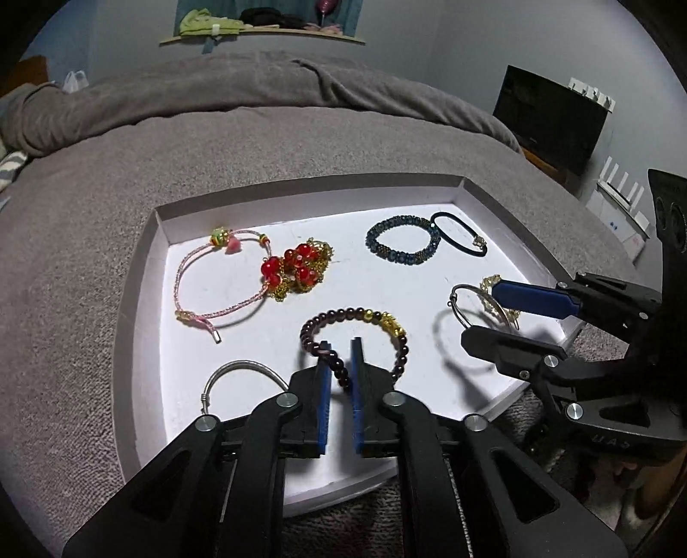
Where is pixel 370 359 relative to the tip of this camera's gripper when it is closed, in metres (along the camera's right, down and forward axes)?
(0.015, 0.006, 0.006)

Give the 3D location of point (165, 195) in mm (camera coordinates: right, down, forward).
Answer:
(-181, -89, 214)

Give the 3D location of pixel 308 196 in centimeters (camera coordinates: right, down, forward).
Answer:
(-2.8, -6.9, 20.1)

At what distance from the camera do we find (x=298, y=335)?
0.464 ft

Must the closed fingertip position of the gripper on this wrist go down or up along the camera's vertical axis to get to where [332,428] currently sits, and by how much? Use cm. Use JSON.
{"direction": "down", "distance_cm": 3.2}

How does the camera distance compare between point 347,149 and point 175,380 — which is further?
point 347,149

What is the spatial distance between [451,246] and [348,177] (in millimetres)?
105

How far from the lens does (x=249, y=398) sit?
0.370 ft

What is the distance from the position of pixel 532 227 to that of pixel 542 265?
137mm

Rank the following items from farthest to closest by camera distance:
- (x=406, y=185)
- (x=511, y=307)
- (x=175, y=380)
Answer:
(x=406, y=185) → (x=511, y=307) → (x=175, y=380)

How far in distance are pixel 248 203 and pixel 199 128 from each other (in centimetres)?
33.8

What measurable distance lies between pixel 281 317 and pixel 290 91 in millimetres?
594

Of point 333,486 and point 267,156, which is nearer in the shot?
point 333,486

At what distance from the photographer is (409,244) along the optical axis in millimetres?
207

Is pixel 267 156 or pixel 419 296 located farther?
pixel 267 156

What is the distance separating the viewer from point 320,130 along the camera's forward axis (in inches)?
15.45

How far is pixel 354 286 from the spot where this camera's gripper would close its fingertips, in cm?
5.2

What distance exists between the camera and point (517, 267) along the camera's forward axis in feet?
0.687

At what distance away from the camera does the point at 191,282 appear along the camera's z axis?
0.153m

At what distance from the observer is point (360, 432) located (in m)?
0.069

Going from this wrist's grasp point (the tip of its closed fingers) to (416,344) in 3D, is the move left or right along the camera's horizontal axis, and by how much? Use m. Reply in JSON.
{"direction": "right", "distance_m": 0.042}

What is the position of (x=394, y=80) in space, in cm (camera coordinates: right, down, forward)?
(14.4, -57.4, 57.7)

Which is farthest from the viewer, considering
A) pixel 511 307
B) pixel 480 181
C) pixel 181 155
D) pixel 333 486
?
pixel 480 181

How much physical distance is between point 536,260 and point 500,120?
1687mm

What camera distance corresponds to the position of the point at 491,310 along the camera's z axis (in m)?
0.170

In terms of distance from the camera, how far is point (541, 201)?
37.7 cm

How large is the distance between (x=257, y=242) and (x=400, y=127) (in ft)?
1.577
